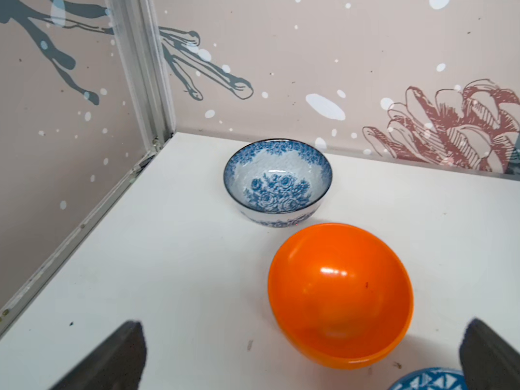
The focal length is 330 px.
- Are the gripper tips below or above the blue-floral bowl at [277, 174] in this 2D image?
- below
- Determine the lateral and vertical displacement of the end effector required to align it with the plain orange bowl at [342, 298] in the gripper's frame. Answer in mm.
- 40 mm right / 154 mm down
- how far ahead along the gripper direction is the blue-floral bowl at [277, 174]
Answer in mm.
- 291 mm
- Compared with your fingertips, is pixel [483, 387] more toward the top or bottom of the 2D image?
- bottom
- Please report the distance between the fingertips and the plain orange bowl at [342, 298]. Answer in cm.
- 21.3 cm
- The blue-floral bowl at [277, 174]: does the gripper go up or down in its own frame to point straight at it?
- down
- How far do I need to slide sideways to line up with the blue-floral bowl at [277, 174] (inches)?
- 0.9 in left
